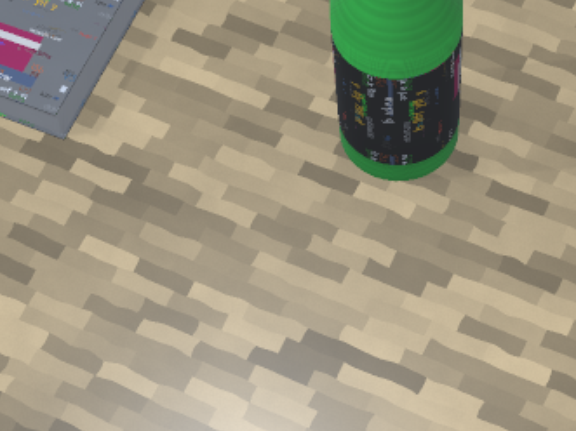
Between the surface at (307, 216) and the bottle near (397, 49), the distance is 4.6 in.
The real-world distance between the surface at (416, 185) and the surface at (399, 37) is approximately 4.4 in.
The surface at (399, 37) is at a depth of 27.0 in.
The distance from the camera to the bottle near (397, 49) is 27.2 in.
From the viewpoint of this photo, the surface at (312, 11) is 32.7 in away.
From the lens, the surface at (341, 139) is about 31.1 in away.
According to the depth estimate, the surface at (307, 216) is 30.6 in from the camera.
